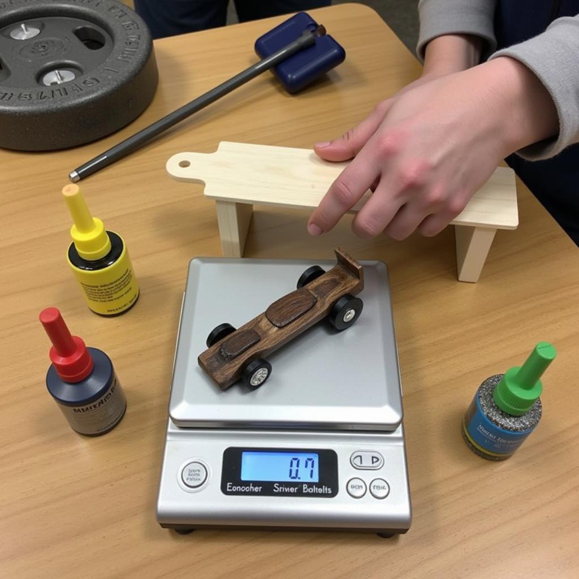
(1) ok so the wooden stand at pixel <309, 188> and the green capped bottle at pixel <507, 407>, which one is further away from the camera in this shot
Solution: wooden stand
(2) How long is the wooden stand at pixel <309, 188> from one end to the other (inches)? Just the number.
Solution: 12.2
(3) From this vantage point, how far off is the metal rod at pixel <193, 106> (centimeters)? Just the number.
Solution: 93.0
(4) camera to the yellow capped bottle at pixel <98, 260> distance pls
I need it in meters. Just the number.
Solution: 0.724
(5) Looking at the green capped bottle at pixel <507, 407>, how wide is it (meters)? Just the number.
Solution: 0.051
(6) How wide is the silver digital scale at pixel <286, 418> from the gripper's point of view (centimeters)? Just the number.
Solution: 17.9
